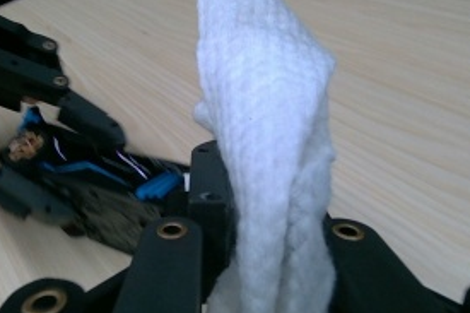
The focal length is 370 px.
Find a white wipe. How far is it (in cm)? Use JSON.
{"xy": [267, 93], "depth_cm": 8.4}
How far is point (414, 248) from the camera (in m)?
0.169
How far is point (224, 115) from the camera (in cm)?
8.6
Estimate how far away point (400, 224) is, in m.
0.179
